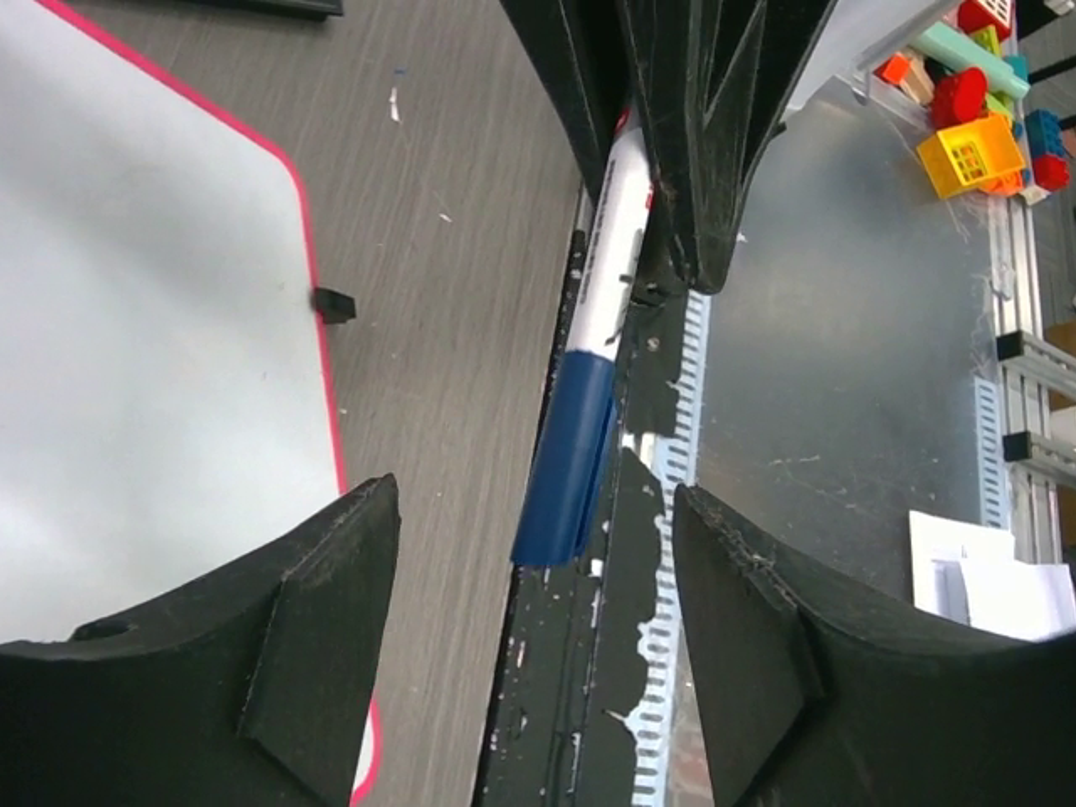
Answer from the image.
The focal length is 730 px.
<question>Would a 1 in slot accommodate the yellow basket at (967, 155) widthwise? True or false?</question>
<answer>false</answer>
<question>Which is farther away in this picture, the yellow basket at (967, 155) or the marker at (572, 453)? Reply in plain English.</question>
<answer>The yellow basket sits farther back.</answer>
